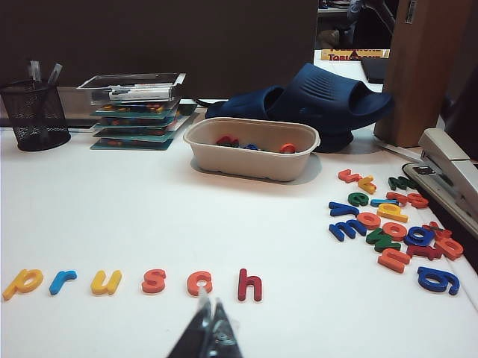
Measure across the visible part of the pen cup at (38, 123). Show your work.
True size ~ 12.3 cm
Opposite edges: (25, 81), (46, 149)
Size in pixels = sqrt((46 - 25)**2 + (149 - 81)**2) = 71 px
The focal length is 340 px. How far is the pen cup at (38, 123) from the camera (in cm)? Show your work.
Distance = focal length * true size / size in pixels = 340 * 12.3 / 71 = 58.9 cm
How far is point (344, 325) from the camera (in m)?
0.26
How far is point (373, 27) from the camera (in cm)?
278.5
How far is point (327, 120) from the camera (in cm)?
50.4
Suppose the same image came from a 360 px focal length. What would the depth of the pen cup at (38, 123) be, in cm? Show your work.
Distance = focal length * true size / size in pixels = 360 * 12.3 / 71 = 62.4 cm
